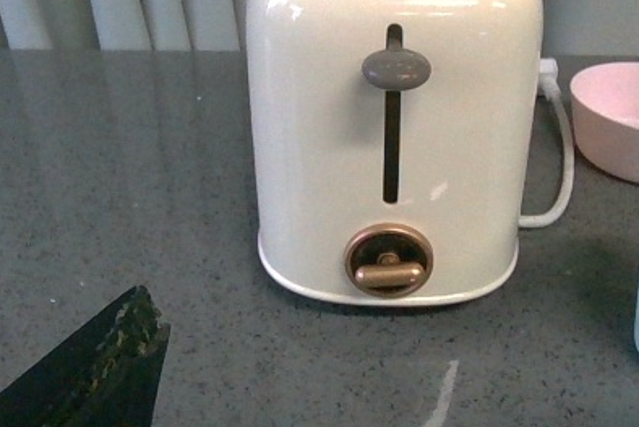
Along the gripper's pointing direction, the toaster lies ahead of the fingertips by 13.4 centimeters.
